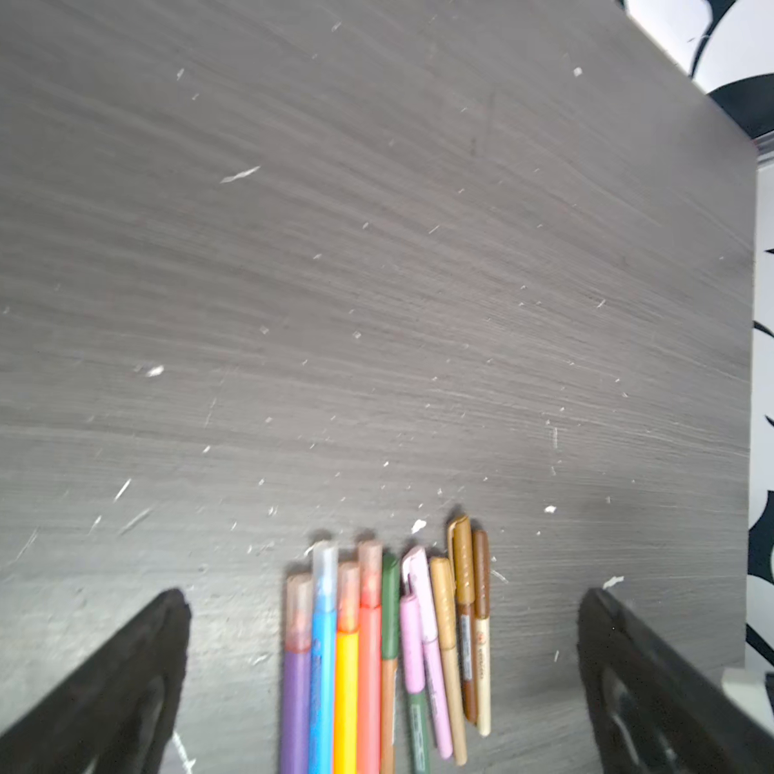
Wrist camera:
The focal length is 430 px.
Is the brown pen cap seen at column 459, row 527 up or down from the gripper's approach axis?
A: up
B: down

B

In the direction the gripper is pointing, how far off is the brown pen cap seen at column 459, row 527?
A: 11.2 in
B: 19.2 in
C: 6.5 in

C

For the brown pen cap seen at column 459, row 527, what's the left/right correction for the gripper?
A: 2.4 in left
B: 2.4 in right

B

